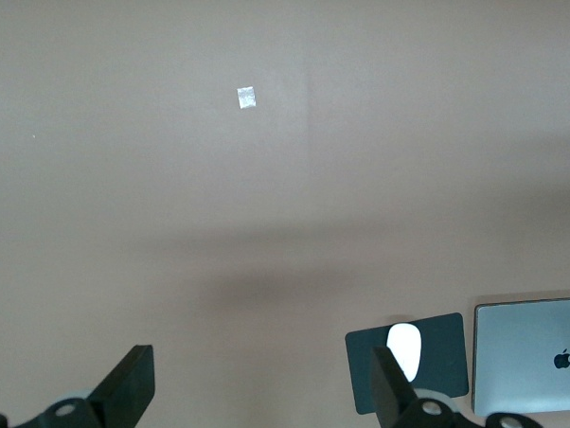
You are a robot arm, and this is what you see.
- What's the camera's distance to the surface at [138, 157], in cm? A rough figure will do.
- 57 centimetres
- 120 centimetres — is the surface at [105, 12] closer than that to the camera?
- yes
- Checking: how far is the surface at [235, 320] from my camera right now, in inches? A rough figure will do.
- 24 inches
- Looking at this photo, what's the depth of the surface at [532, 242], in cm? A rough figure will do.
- 61 centimetres
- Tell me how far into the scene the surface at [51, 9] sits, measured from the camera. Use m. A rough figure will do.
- 0.53 metres
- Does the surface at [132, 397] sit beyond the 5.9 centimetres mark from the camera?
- yes
